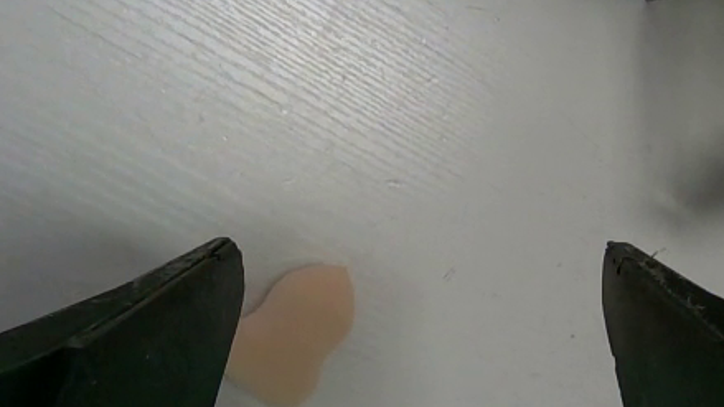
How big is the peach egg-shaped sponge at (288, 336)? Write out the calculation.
Actual span: about 5.4 cm
Edge pixels: (254, 394), (331, 266)
Span in the image = sqrt((331 - 254)^2 + (394 - 266)^2) = 149 px
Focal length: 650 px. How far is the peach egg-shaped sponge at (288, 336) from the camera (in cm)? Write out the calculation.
Depth = focal length * actual span / span in the image = 650 * 5.4 / 149 = 23.6 cm
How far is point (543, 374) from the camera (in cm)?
31.3
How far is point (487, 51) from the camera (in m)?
0.284
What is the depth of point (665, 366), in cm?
10.6
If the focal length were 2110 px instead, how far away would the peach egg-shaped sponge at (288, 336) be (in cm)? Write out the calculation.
Depth = focal length * actual span / span in the image = 2110 * 5.4 / 149 = 76.5 cm
